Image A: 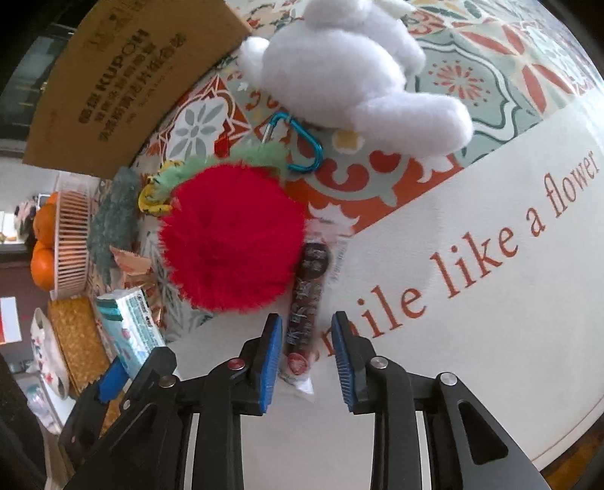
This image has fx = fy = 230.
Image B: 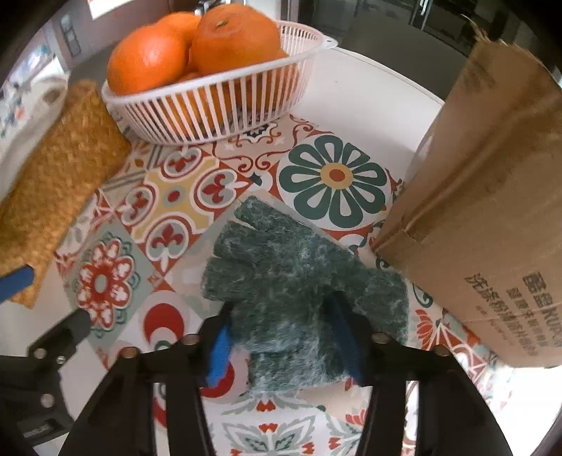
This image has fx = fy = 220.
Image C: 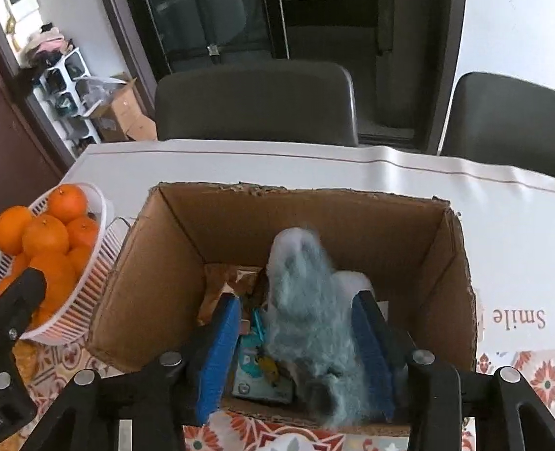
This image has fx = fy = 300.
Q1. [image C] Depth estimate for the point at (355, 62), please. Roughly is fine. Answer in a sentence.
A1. From where the picture was taken, the point at (355, 62) is about 2052mm away.

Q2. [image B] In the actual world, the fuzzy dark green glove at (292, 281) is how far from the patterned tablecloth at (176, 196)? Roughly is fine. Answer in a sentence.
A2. The fuzzy dark green glove at (292, 281) and the patterned tablecloth at (176, 196) are 118mm apart.

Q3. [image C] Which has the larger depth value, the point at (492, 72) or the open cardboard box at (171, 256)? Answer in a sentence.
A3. Between the point at (492, 72) and the open cardboard box at (171, 256), the object deeper in the scene is the point at (492, 72).

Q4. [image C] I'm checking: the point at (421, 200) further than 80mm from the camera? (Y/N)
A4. Y

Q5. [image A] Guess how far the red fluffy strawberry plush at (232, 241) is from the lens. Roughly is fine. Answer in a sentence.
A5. The depth at the red fluffy strawberry plush at (232, 241) is 90mm.

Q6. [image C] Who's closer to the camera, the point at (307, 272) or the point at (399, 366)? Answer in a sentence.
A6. For the point at (307, 272) versus the point at (399, 366), closer to the camera is the point at (399, 366).

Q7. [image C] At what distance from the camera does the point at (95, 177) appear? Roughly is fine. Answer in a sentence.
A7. Looking through the camera, the point at (95, 177) is about 528mm away.

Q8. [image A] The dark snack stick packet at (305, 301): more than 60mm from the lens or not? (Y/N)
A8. Y

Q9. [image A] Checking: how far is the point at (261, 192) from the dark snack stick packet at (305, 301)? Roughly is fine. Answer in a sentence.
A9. Measured point to point, the point at (261, 192) and the dark snack stick packet at (305, 301) are 57mm apart.

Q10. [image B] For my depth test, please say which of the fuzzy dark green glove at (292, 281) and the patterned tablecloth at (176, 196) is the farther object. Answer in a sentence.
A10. Of the fuzzy dark green glove at (292, 281) and the patterned tablecloth at (176, 196), the one farther from the camera is the patterned tablecloth.

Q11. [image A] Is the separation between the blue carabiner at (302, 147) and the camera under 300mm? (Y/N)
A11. Y

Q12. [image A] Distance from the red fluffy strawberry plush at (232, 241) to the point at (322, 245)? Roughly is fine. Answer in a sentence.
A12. Measured point to point, the point at (322, 245) and the red fluffy strawberry plush at (232, 241) are 47mm apart.

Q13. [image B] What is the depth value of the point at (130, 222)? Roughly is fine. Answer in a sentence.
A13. The point at (130, 222) appears at a camera distance of 151mm.

